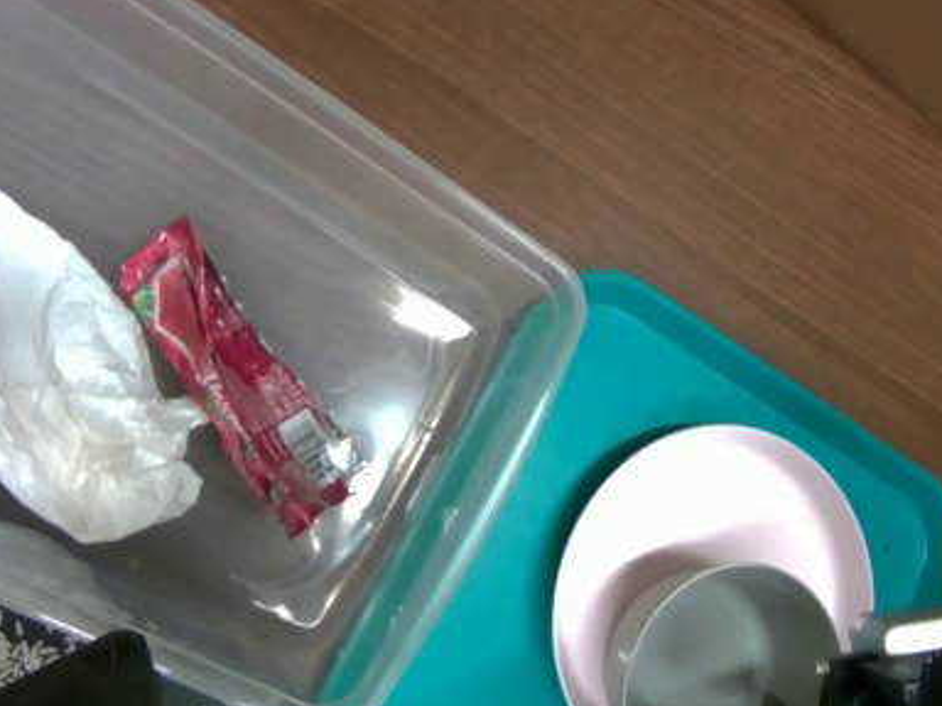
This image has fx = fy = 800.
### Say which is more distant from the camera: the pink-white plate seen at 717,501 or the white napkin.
Looks like the pink-white plate.

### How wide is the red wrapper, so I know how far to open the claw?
The red wrapper: about 34 mm.

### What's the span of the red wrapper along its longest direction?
I'd put the red wrapper at 128 mm.

